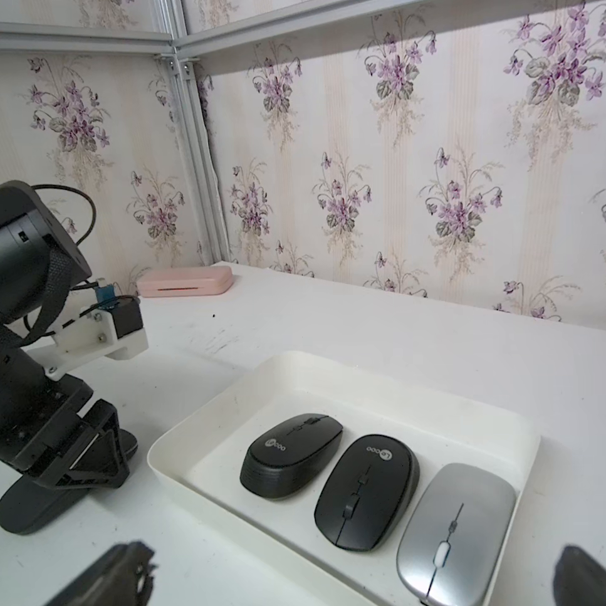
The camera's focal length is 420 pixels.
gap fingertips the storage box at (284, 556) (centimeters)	19.2
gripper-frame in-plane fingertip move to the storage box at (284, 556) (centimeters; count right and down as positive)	(-3.3, 15.0)
